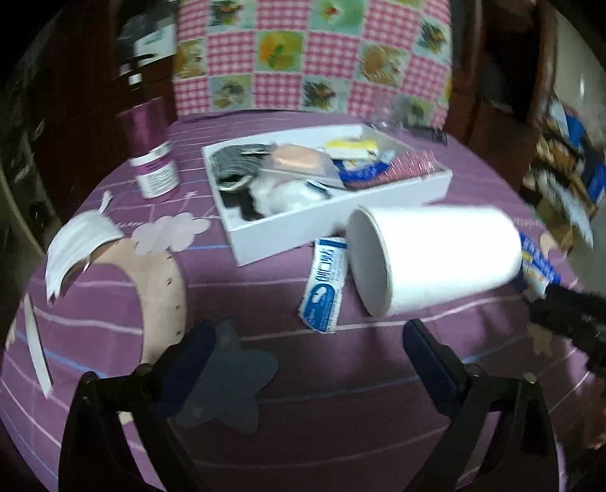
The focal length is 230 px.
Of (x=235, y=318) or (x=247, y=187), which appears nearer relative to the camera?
(x=235, y=318)

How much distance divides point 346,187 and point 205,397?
0.795ft

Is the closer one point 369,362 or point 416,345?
point 416,345

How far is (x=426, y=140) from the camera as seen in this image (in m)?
0.445

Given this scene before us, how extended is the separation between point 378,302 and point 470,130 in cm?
74.1

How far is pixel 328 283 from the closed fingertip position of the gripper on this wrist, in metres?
0.045

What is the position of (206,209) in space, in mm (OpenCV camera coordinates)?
(-110, -49, 233)

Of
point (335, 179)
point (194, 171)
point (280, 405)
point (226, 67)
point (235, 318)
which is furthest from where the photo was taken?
point (226, 67)

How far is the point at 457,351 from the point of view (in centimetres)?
13.1

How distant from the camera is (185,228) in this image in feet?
0.690

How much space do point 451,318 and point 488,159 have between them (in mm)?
774

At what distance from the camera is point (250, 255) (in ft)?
0.574

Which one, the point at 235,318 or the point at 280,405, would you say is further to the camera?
the point at 235,318

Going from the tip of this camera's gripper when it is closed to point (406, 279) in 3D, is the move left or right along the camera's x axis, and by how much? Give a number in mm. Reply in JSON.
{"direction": "right", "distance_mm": 53}

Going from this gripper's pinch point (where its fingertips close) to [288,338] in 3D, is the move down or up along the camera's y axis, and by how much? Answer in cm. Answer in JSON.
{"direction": "down", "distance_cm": 2.0}

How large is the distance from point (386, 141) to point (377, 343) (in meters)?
0.302

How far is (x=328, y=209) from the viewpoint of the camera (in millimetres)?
179

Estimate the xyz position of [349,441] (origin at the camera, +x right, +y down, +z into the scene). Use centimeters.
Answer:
(2.3, 10.5, 9.7)

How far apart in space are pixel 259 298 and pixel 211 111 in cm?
59.9

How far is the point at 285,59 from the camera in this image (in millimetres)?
408

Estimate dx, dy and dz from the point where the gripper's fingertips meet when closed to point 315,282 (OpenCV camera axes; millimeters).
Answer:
(6, -14, 40)

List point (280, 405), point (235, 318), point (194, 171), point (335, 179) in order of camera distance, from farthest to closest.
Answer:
point (194, 171)
point (335, 179)
point (235, 318)
point (280, 405)

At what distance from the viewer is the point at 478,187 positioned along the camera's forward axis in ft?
1.019

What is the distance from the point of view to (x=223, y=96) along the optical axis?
483 millimetres

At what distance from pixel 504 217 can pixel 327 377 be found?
0.626ft

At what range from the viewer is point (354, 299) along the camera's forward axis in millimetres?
163

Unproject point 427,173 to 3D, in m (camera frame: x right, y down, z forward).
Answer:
(0.124, -0.083, 0.208)
